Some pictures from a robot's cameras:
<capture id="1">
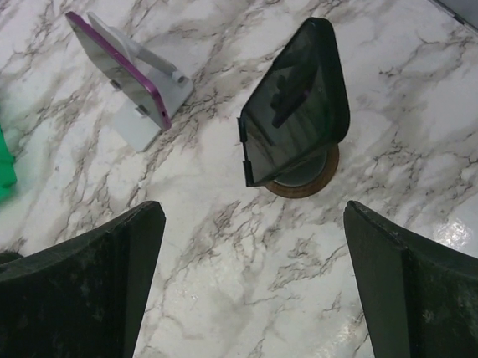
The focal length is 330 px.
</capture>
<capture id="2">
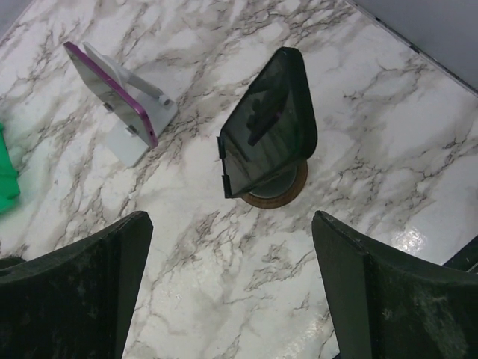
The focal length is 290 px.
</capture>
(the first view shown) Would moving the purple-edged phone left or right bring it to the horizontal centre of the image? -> right
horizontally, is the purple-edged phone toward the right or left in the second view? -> left
